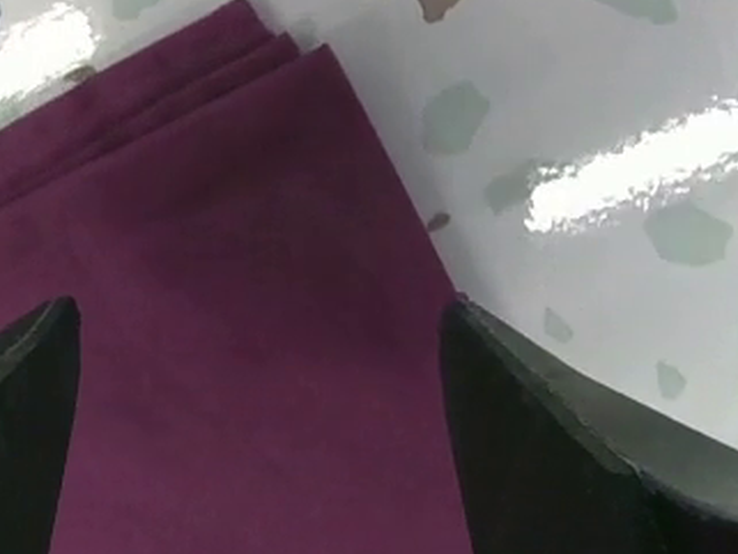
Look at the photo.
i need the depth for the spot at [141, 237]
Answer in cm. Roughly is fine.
17cm
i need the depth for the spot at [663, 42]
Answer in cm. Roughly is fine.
16cm
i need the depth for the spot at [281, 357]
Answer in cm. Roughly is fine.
18cm
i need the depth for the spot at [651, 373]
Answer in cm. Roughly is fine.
19cm
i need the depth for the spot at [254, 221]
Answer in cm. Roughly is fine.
17cm
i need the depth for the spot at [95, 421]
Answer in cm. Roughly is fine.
19cm
